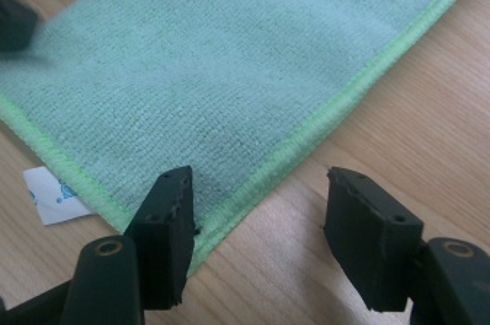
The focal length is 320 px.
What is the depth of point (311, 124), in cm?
10.4
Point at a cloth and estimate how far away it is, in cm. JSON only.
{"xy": [151, 86], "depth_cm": 11.4}
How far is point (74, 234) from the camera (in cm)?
11.0
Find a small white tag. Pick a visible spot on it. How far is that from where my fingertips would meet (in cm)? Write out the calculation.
Where the fingertips would meet: at (258, 192), depth ~ 11.2 cm
Small white tag: at (60, 206), depth ~ 11.3 cm
Ahead = object depth - fingertip depth = 11.3 - 11.2 = 0.1 cm
Right of the fingertips ~ -7.1 cm
Down from the fingertips ~ 0.5 cm
Total distance = sqrt(ahead**2 + right**2 + down**2) = sqrt(0.1**2 + (-7.1)**2 + 0.5**2) = 7.1 cm
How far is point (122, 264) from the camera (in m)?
0.060
